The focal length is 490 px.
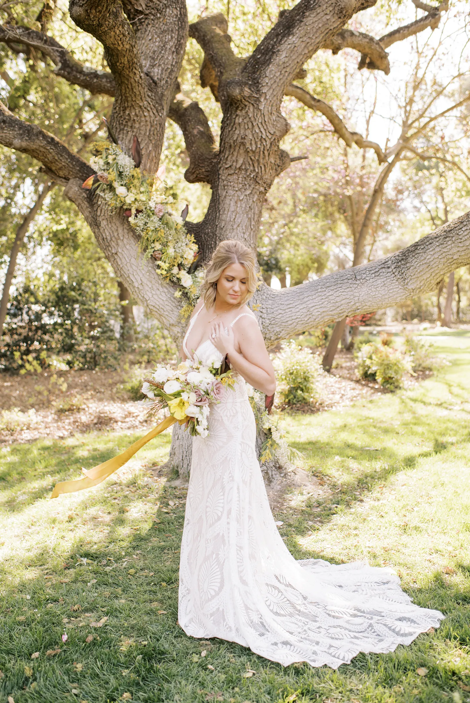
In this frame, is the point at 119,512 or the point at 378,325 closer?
the point at 119,512

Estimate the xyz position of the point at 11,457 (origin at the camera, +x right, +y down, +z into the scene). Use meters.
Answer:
(-3.21, 1.53, 7.08)

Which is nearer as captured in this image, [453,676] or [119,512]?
[453,676]

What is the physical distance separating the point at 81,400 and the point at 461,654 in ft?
26.0

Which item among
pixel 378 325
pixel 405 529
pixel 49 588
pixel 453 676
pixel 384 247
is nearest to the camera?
pixel 453 676

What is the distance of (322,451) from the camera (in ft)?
22.7

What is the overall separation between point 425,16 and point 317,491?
22.7ft

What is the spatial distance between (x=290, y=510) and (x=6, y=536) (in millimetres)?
2775

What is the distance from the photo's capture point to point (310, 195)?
1938 centimetres

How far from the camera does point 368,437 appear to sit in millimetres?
7535

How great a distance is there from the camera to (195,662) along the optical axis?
2.87 m

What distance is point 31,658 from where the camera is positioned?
9.73 ft

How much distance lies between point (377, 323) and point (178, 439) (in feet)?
91.8

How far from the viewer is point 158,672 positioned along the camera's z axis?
280 cm

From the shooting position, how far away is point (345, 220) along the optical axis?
61.9 ft

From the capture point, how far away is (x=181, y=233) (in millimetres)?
5379

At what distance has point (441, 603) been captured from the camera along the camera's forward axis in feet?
11.1

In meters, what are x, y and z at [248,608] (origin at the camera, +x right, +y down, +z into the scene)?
(0.09, 1.62, 3.11)

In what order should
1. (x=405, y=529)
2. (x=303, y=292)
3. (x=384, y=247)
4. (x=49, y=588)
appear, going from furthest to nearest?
(x=384, y=247), (x=303, y=292), (x=405, y=529), (x=49, y=588)

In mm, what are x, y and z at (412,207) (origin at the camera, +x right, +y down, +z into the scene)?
(11007, -8958, 30547)

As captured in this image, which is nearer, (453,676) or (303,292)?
(453,676)

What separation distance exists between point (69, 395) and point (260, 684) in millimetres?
8492

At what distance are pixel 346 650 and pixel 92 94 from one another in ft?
23.4
